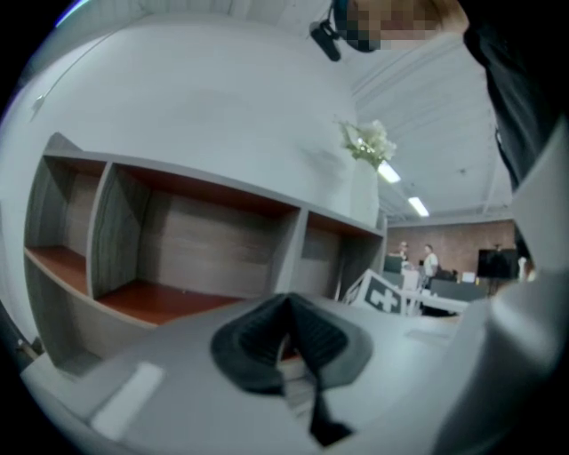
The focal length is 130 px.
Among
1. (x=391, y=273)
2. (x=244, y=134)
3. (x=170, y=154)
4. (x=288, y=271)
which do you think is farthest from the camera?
(x=391, y=273)

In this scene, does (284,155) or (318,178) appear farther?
(318,178)

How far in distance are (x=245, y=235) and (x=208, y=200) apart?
0.346 feet

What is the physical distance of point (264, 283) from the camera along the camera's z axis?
29.3 centimetres

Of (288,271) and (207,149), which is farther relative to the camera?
(207,149)

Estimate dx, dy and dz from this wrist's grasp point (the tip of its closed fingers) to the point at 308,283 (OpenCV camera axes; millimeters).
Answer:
(56, 107, 255)

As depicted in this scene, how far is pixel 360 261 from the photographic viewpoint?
1.110 ft

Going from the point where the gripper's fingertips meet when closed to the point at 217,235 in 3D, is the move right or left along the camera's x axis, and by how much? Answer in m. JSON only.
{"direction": "left", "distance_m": 0.150}

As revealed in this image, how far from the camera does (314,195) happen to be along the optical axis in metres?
0.38

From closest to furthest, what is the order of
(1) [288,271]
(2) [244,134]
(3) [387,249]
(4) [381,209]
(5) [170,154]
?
(1) [288,271] < (5) [170,154] < (2) [244,134] < (4) [381,209] < (3) [387,249]

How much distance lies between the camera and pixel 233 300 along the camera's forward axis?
0.810ft

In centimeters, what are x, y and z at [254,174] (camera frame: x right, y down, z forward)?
(-7.4, -12.7, 30.5)

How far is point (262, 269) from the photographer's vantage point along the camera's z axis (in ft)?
0.96

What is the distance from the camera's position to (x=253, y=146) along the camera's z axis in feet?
1.01

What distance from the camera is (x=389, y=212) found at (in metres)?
3.63

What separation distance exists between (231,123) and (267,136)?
0.10 metres

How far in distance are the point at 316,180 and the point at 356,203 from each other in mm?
140

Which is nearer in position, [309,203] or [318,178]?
[309,203]

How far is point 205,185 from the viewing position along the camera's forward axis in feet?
0.55

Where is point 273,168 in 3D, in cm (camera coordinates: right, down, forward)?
(-3.1, -15.2, 32.7)

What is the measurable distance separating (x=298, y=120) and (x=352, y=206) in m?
0.33

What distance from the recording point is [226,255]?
0.874ft

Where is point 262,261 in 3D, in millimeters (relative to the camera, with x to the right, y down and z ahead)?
(-52, 78, 295)

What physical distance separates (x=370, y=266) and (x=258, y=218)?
1.007ft

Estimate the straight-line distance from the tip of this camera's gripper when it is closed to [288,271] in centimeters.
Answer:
8.9

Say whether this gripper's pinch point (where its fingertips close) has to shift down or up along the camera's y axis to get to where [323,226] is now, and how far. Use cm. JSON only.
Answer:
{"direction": "up", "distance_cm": 5.6}

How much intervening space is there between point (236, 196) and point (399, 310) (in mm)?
256
